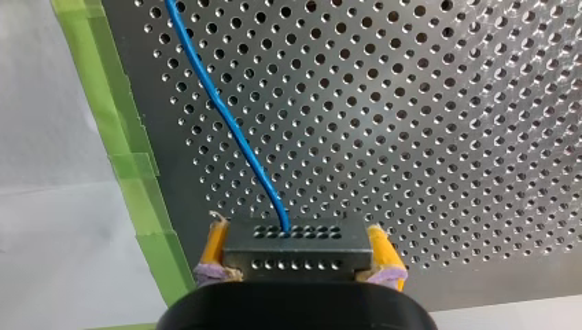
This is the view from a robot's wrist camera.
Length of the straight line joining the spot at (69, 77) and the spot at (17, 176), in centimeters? 13.5 cm
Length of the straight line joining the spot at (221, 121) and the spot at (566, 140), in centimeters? 30.0 cm
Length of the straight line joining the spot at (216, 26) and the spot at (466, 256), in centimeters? 32.4 cm
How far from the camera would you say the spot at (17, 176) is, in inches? 16.5 in
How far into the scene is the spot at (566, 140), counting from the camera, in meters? 0.359 m
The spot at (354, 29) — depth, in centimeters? 32.4 cm
